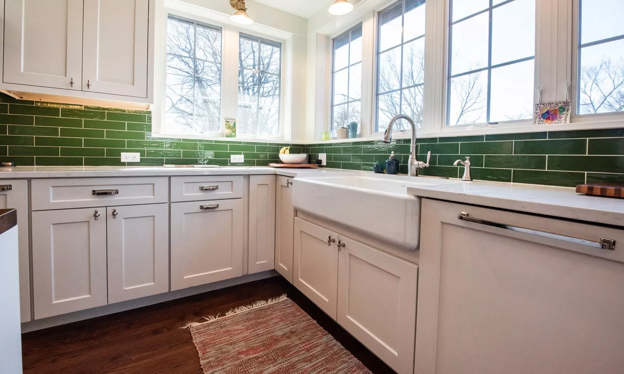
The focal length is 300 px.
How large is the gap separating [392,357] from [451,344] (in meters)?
0.33

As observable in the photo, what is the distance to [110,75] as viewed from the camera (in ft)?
6.62

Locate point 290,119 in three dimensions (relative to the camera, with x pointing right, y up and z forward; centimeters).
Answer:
(-22, 70, 310)

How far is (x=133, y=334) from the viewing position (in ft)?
5.65

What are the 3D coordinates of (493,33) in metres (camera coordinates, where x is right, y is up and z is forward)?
(1.01, 0.85, 1.65)

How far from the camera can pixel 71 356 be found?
1522mm

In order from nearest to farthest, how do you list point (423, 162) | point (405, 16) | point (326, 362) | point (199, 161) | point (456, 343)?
point (456, 343), point (326, 362), point (423, 162), point (405, 16), point (199, 161)

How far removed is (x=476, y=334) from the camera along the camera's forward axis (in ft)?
3.10

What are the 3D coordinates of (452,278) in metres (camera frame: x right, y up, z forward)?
(0.48, -0.31, 1.01)

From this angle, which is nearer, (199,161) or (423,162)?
(423,162)

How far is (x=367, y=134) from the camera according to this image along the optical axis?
250 cm

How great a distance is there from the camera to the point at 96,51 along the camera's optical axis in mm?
1969

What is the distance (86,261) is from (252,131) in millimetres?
1756

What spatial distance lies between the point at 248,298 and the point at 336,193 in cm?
118

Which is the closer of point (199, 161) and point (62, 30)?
point (62, 30)

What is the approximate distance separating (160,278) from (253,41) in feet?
7.68

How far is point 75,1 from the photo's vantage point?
6.22 feet

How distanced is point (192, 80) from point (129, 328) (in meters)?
2.01

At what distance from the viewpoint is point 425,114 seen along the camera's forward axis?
1975mm

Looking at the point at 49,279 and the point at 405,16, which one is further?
the point at 405,16

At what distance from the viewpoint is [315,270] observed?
1.85 m

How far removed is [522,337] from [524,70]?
50.9 inches

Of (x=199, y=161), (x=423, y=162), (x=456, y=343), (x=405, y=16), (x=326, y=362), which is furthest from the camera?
(x=199, y=161)
